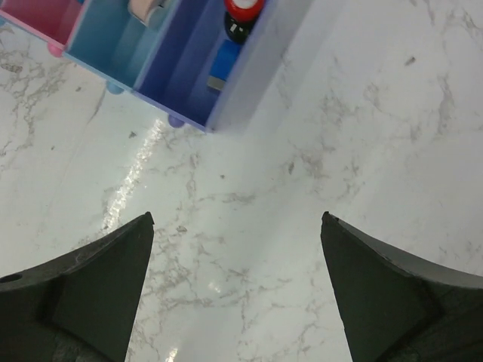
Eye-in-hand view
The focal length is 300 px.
Is the pink bin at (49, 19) within a radius of 20 centimetres around the gripper fingertips? Write 1 for yes and 0 for no.

0

